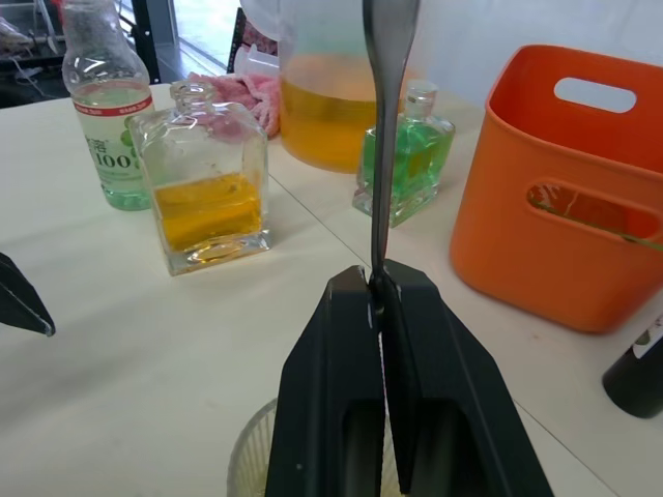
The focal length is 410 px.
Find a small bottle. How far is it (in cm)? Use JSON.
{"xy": [201, 149], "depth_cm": 29.6}
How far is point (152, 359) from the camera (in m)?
0.277
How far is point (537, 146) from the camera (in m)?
0.262
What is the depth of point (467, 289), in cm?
36.0
